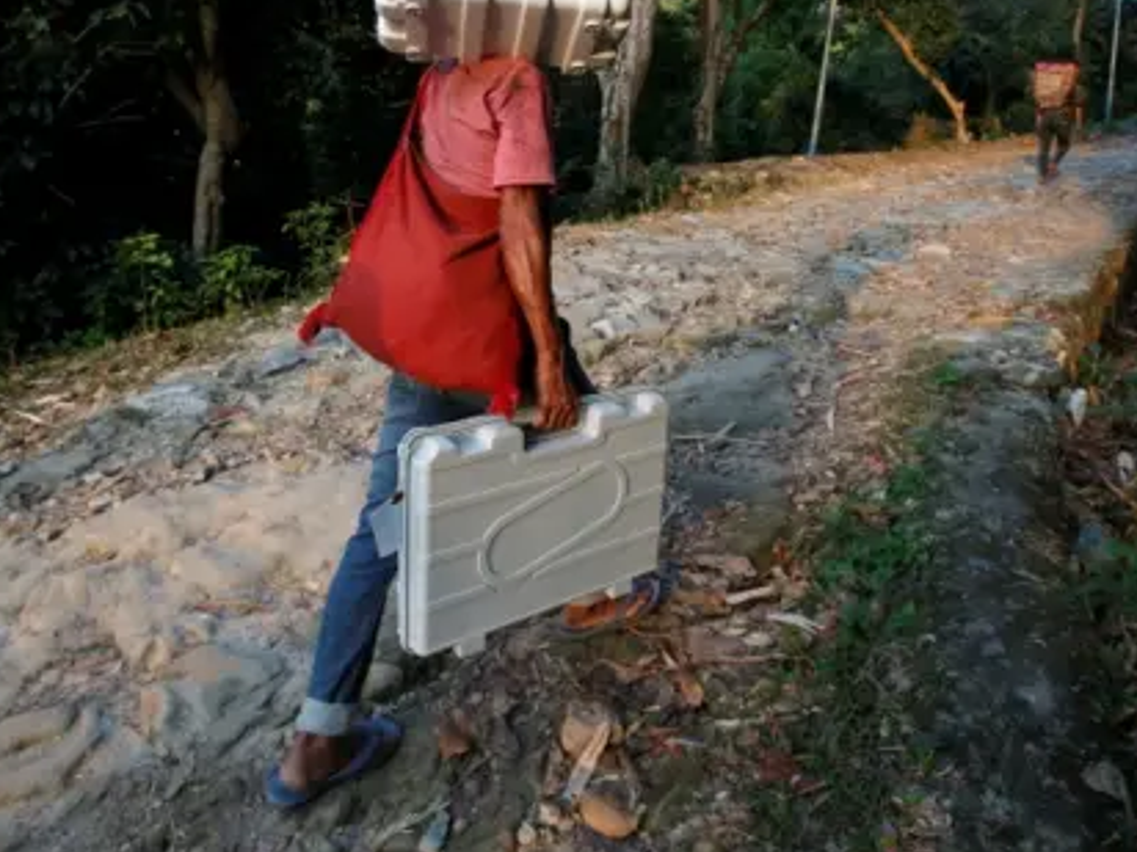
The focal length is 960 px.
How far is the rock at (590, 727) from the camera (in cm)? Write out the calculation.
Edge pixels: (575, 703), (574, 759)
Real size ≈ 12.8 cm
Apparent size = √((575 - 574)² + (759 - 703)²) = 56 px
Distance = focal length × real size / apparent size = 960 × 12.8 / 56 = 219.4 cm
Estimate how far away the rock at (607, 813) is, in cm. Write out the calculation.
Edge pixels: (577, 798), (635, 833)
Real size ≈ 13.7 cm
Apparent size = √((635 - 577)² + (833 - 798)²) = 68 px
Distance = focal length × real size / apparent size = 960 × 13.7 / 68 = 193.4 cm
